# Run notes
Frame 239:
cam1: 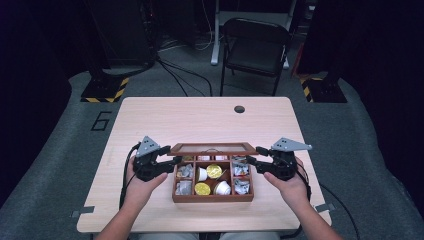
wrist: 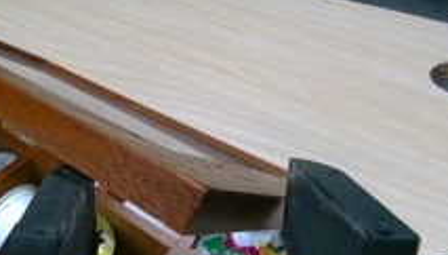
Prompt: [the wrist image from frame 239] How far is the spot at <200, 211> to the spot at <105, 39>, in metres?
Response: about 0.445 m

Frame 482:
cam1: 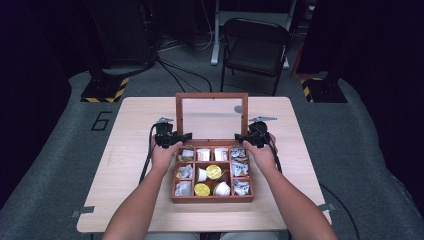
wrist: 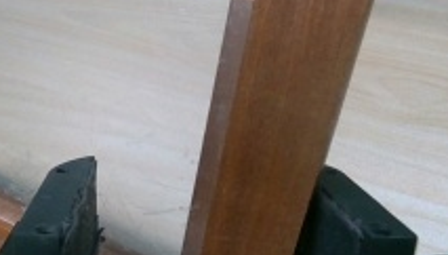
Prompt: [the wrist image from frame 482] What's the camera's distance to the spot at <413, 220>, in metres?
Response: about 0.177 m

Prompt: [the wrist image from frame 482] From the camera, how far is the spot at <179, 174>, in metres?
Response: about 0.194 m

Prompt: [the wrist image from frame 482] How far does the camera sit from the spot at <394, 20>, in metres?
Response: about 0.238 m

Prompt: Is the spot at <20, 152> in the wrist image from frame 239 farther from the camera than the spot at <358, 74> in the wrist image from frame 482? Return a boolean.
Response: true

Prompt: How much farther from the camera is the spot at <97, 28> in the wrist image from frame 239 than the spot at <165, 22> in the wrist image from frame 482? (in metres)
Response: 0.258 m

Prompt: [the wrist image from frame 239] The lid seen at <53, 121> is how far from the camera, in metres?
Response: about 0.090 m

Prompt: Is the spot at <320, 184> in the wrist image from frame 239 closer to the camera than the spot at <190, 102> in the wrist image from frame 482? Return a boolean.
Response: true

